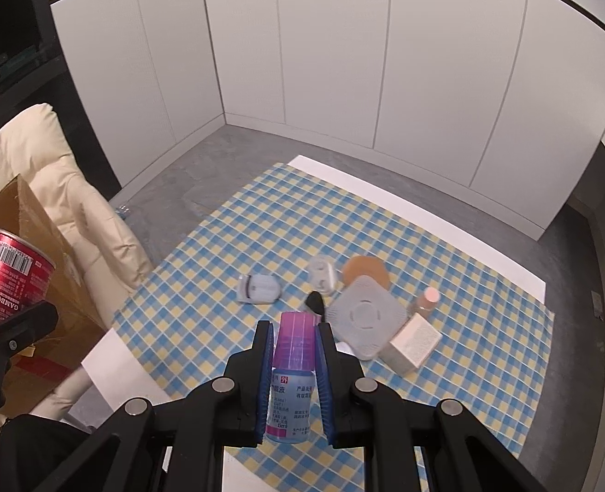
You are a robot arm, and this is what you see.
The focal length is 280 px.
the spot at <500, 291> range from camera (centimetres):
36.0
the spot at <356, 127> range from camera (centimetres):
117.7
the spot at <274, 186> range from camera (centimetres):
49.7
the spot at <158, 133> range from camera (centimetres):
116.9
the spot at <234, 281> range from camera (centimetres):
37.7
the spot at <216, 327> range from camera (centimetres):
33.6
